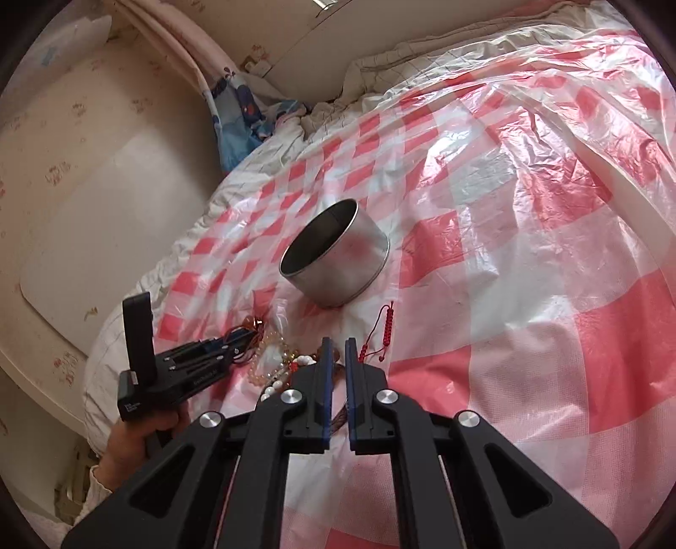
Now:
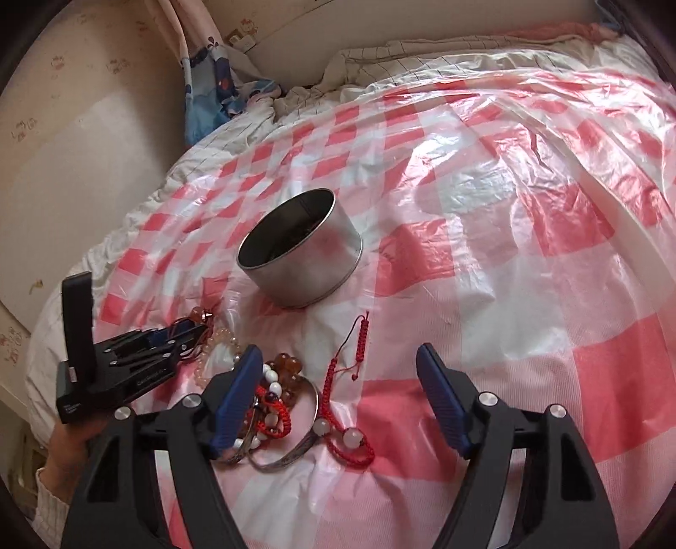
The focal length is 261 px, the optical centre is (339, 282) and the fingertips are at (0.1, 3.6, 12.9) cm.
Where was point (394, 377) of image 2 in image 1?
[415, 356]
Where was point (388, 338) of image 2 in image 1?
[410, 323]
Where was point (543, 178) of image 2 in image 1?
[542, 155]
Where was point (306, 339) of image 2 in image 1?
[343, 333]
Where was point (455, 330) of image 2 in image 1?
[465, 309]
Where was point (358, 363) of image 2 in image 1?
[385, 346]
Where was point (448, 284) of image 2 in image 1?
[458, 268]
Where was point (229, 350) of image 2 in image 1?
[278, 350]
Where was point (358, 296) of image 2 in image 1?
[384, 290]
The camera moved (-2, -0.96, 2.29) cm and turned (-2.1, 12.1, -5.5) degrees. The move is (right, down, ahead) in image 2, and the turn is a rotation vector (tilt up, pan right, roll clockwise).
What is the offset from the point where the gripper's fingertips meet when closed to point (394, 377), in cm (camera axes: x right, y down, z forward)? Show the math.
Match in image 1: (415, 356)
Lens distortion: small
Corrected for the turn = (415, 356) rotated by (2.1, -12.1, 5.5) degrees = (351, 347)
Shift in x = 351 - 394 = -43 px
Pixels from centre = 351 - 339 = 12 px
Depth = (focal length × move right - pixels from centre × move ahead) / shift = (261 × (-2) - 12 × 2.29) / (-43) = (-522 - 27.48) / (-43) = -549.48 / (-43) = 12.8 cm
Right of the camera ≈ 2.9 cm
Down from the camera ≈ 4.9 cm
Offset = (right, down, depth) - fingertips = (2.9, 4.9, 12.8) - (0.1, 3.6, 12.9) = (2.8, 1.3, -0.1) cm
If I closed now, would that point be between the fingertips? maybe
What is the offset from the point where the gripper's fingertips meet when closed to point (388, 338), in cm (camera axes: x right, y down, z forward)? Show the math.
Match in image 1: (410, 323)
Lens distortion: small
Corrected for the turn = (410, 323) rotated by (2.1, -12.1, 5.5) degrees = (349, 316)
Shift in x = 349 - 388 = -39 px
Pixels from centre = 349 - 339 = 10 px
Depth = (focal length × move right - pixels from centre × move ahead) / shift = (261 × (-2) - 10 × 2.29) / (-39) = (-522 - 22.9) / (-39) = -544.9 / (-39) = 14.0 cm
Right of the camera = (x - centre x) × depth / focal length = (388 - 339) × 14.0 / 261 = 2.6 cm
Down from the camera = (y - centre y) × depth / focal length = (338 - 282) × 14.0 / 261 = 3.0 cm
Offset = (right, down, depth) - fingertips = (2.6, 3.0, 14.0) - (0.1, 3.6, 12.9) = (2.5, -0.6, 1.1) cm
If I closed now, would that point be between the fingertips? maybe
